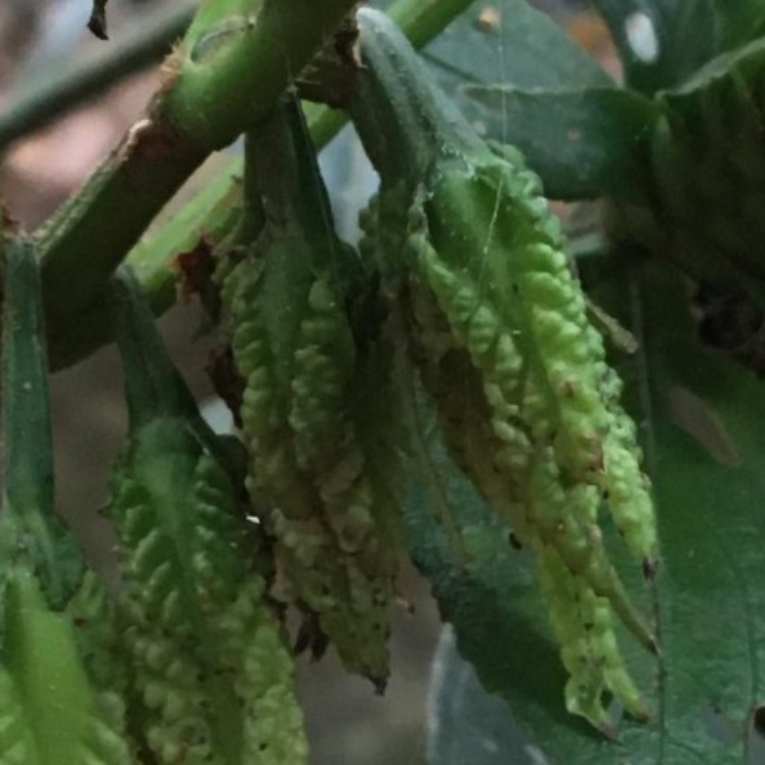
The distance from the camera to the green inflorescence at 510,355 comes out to 14.0 cm.
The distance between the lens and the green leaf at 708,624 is 17.5 cm.
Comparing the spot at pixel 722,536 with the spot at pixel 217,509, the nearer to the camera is the spot at pixel 217,509.
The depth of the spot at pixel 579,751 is 16.4 cm.
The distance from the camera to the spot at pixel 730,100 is 17.3 cm.
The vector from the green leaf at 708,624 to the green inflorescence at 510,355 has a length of 4.3 cm.
